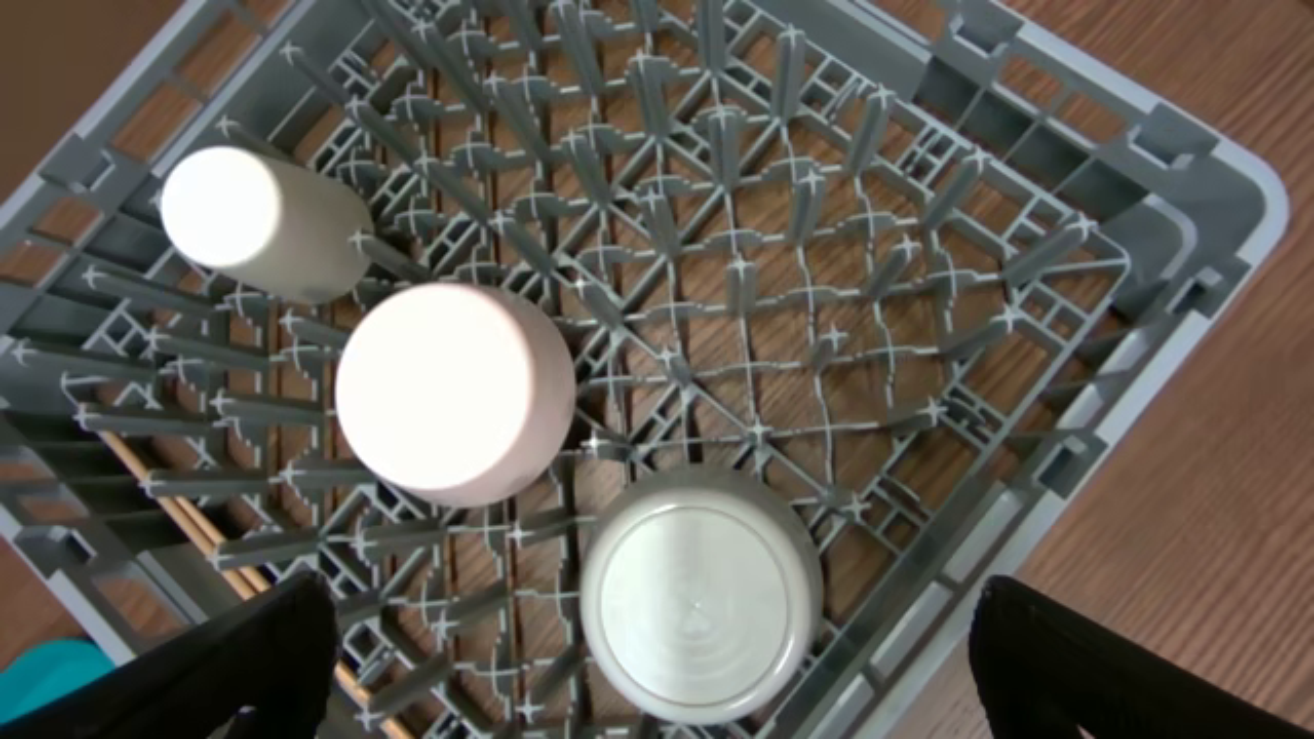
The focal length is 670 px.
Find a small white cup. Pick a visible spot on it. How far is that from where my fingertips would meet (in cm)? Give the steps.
Where the fingertips would meet: pixel (649, 611), depth ≈ 9.5 cm
Small white cup: pixel (261, 218), depth ≈ 30.7 cm
Forward = object depth − fingertip depth = 30.7 − 9.5 = 21.2 cm
Right of the fingertips ≈ -18.0 cm
Down from the fingertips ≈ -10.3 cm
Total distance = √(forward² + right² + down²) = √(21.2² + (-18.0)² + (-10.3)²) = 29.7 cm
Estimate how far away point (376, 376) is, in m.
0.315
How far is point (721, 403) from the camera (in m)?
0.377
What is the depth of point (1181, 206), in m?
0.308
